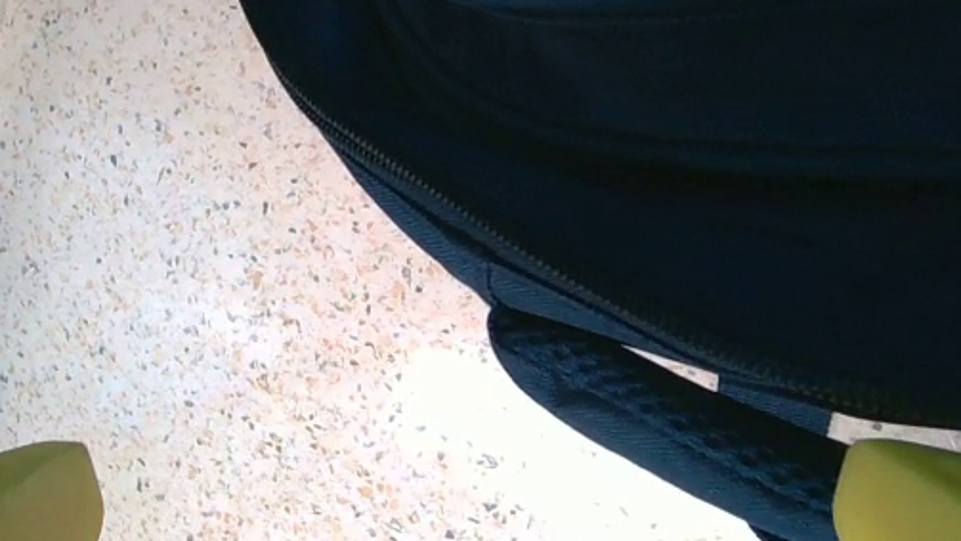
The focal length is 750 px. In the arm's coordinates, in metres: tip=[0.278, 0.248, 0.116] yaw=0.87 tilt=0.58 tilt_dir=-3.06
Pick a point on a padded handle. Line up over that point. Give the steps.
Padded handle: at (753, 465)
Going straight down, the gripper lands at: (575, 369)
Error right in the image ~ 0.032 m
Error up in the image ~ -0.011 m
Image right, in the arm's axes = (cos(yaw), sin(yaw)) = (cos(0.87), sin(0.87)) = (0.645, 0.764)
Image up, in the arm's axes = (-sin(yaw), cos(yaw)) = (-0.764, 0.645)
Move = error right * image right + error up * image up = 0.032 * (0.645, 0.764) + (-0.011) * (-0.764, 0.645) = (0.029, 0.017) m
Goal = tip + move = (0.278, 0.248) + (0.029, 0.017) = (0.307, 0.265) m
Distance to move = sqrt(0.029**2 + 0.017**2) = 0.034 m
Lined up before moving (within 0.02 m)? 0.034 >= 0.02, so no
